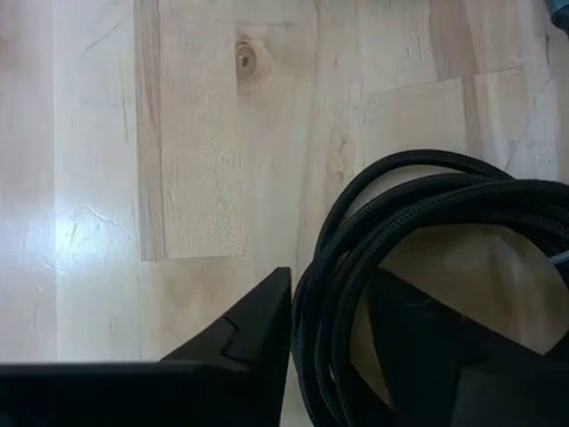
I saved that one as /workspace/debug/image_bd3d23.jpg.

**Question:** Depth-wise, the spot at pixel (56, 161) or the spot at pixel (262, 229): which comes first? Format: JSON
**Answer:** {"result": "spot at pixel (262, 229)"}

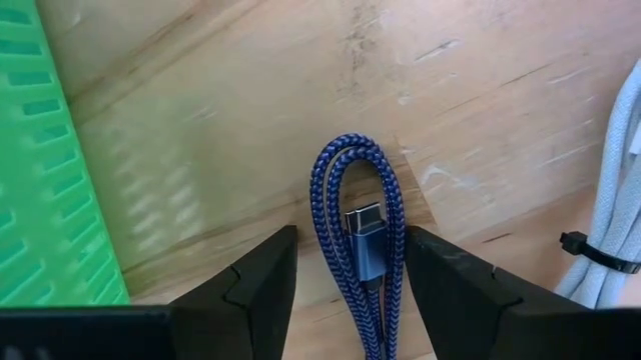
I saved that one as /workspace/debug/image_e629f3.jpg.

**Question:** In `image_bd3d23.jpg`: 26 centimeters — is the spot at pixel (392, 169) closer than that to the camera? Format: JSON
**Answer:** {"result": true}

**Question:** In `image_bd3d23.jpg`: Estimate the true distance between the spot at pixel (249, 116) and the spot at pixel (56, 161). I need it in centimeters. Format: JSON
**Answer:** {"result_cm": 9}

